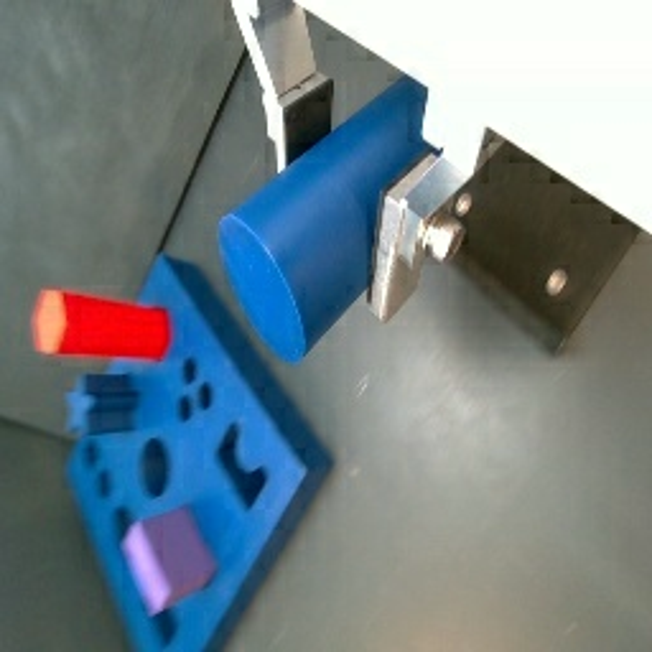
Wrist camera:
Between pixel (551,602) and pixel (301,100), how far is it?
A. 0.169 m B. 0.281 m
B
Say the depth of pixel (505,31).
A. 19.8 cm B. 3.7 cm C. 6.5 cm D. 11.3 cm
C
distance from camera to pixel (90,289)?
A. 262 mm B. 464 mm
B
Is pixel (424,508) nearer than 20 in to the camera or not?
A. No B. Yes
B
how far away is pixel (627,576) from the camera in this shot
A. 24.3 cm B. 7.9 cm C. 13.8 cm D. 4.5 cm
A
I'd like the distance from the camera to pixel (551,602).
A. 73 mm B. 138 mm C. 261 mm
C
